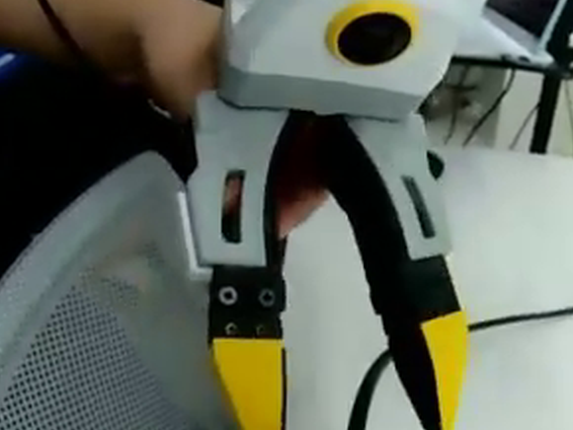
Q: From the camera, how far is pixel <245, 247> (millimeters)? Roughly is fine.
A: 130mm
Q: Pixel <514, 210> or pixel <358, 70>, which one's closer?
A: pixel <358, 70>
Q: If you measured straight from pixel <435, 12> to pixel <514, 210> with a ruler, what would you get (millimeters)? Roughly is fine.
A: 388mm
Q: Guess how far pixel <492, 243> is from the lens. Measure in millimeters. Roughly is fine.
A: 385mm
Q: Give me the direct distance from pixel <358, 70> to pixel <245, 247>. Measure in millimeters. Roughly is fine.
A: 66mm
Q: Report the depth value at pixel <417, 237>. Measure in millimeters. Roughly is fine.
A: 146mm
